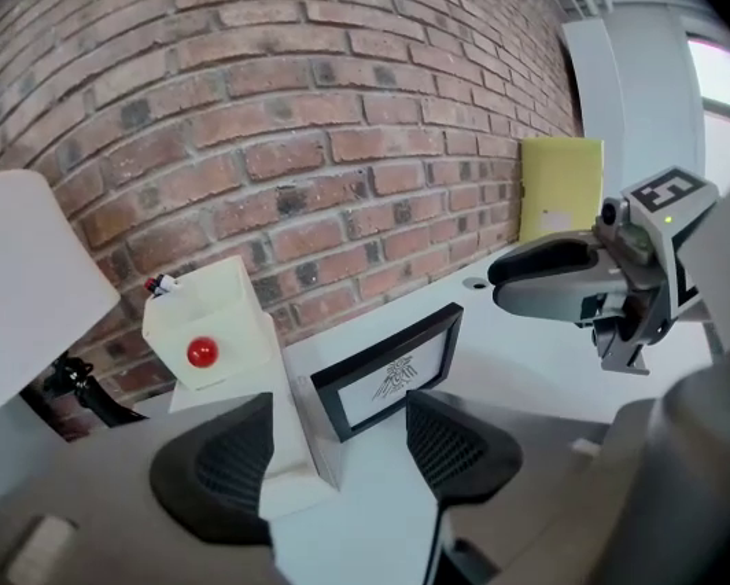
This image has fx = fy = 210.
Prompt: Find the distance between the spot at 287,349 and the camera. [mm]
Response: 336 millimeters

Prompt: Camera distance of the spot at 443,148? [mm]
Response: 356 millimeters

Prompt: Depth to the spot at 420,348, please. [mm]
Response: 188 millimeters

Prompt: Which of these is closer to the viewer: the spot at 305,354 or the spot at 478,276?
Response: The spot at 305,354

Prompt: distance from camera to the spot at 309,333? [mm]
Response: 356 millimeters

